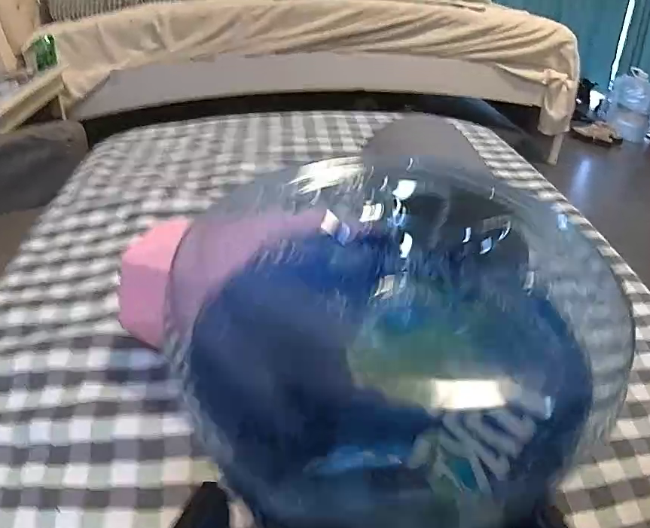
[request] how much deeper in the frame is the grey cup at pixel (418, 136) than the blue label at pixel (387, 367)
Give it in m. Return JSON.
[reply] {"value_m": 0.169}
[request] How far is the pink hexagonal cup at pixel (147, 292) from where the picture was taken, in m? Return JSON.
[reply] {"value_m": 0.164}
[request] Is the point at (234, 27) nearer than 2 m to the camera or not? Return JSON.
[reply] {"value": true}
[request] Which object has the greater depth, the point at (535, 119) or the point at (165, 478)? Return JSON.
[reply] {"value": "point at (535, 119)"}
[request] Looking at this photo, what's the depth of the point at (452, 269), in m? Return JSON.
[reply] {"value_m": 0.071}
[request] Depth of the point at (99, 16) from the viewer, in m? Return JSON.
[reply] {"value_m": 1.299}
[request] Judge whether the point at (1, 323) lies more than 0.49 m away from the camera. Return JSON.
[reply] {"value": false}
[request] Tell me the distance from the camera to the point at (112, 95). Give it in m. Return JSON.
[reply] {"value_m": 1.389}
